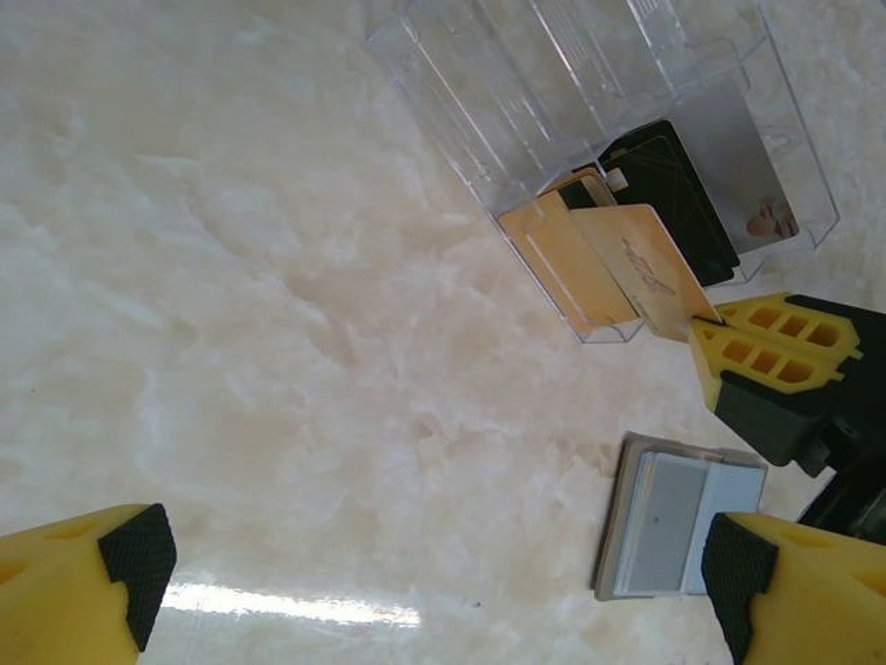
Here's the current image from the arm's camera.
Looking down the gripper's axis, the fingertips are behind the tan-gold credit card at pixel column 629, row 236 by 16.6 cm.
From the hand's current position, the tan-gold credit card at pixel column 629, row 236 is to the right.
